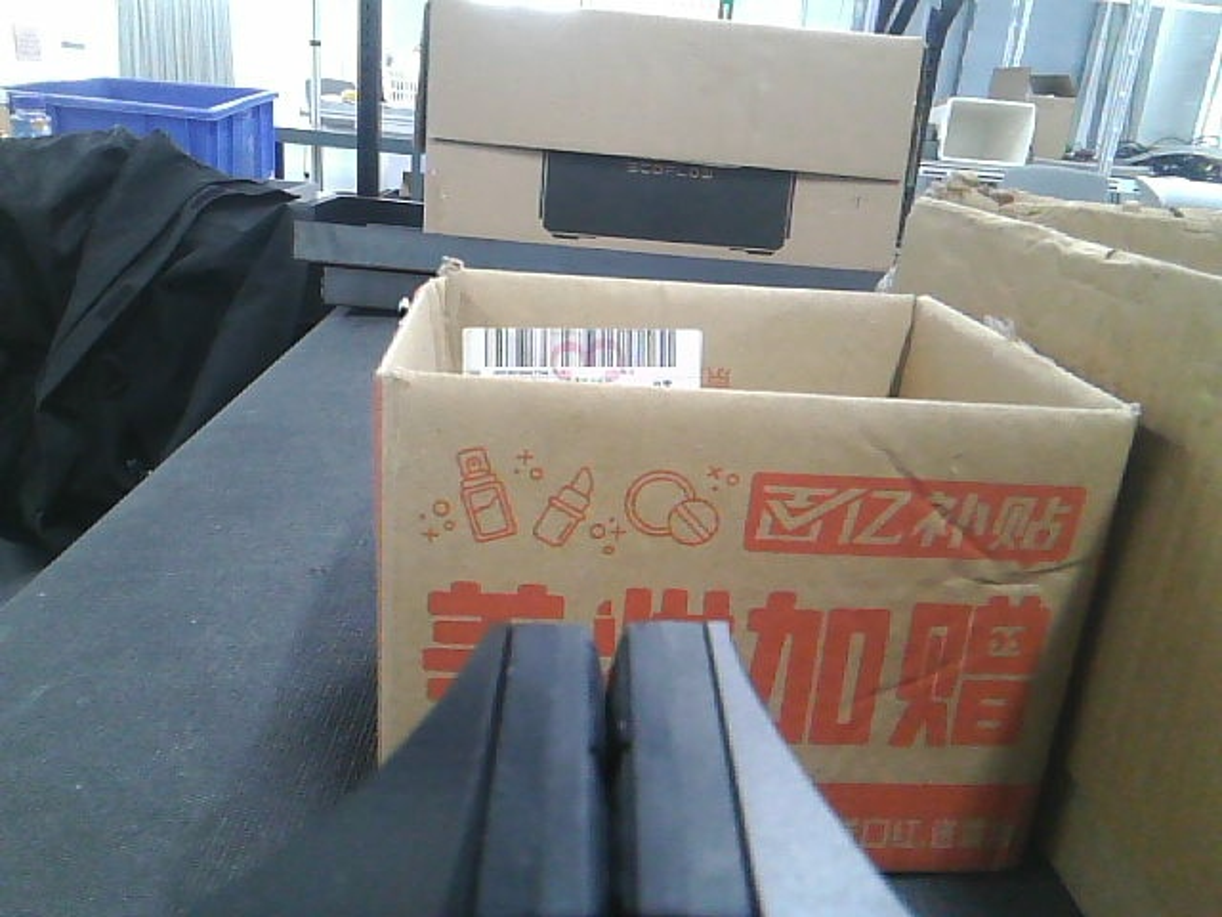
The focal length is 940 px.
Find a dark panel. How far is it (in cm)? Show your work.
Position in the image: (667, 203)
Opposite edges: (543, 192), (790, 213)
Span in the image = sqrt((790 - 543)**2 + (213 - 192)**2) = 248 px
True span ~ 23.4 cm
Distance = focal length * true span / span in the image = 940 * 23.4 / 248 = 88.7 cm
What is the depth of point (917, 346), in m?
0.402
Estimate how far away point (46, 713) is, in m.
0.351
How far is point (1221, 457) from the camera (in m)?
0.242
